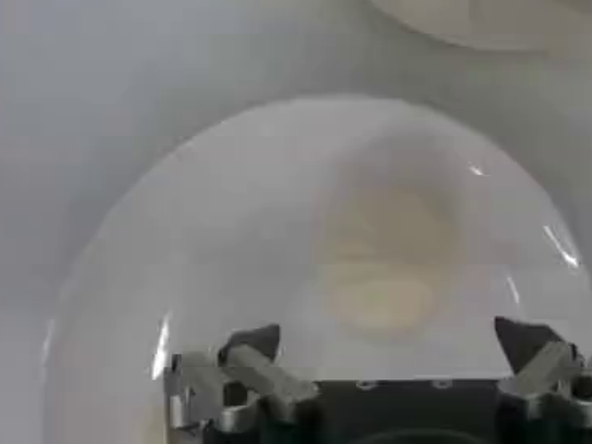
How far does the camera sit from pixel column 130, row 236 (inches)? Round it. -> That's 11 in.
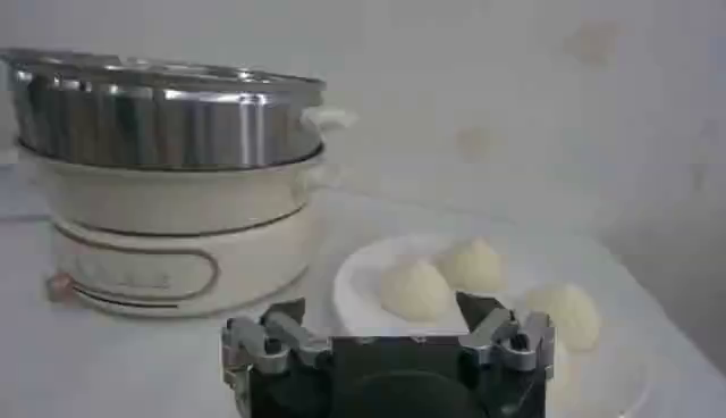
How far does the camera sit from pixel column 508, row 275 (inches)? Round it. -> That's 20 in.
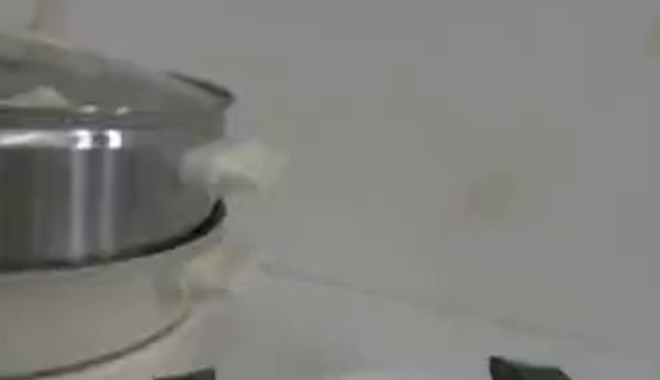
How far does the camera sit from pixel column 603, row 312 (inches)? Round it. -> That's 27 in.
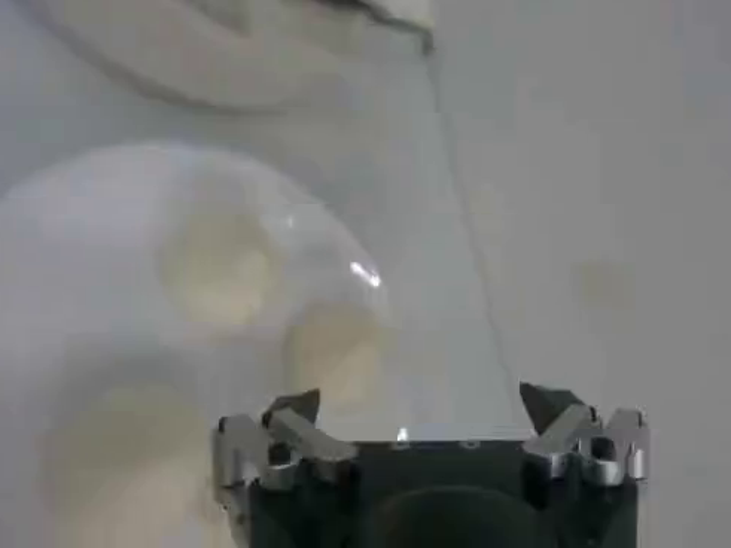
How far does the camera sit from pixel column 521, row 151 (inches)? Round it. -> That's 21 in.
